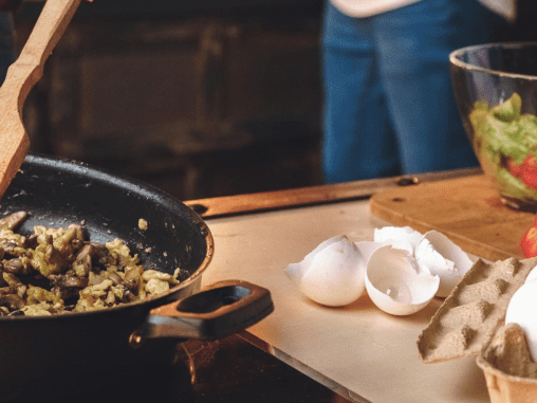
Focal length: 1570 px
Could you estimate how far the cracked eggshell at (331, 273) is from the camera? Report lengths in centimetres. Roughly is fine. about 95 centimetres
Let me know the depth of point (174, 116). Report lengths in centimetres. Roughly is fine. about 233 centimetres
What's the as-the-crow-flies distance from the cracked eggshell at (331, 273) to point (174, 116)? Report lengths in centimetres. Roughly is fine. about 138 centimetres
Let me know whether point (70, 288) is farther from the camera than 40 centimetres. yes
